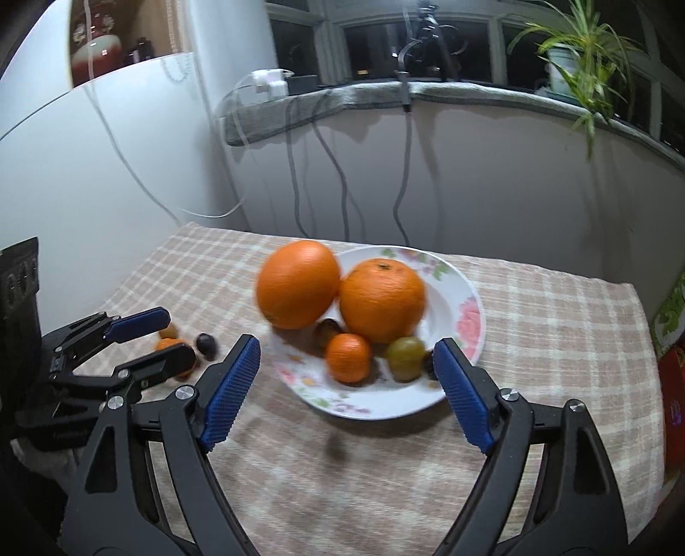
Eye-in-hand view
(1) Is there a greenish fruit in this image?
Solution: Yes.
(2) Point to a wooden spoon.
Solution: I can't see the wooden spoon here.
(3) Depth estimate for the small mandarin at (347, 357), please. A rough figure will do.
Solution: About 7 inches.
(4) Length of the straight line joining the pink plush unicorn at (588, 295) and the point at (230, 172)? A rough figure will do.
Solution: This photo doesn't show any pink plush unicorn.
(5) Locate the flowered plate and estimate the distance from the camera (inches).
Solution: (465, 317), 8 inches
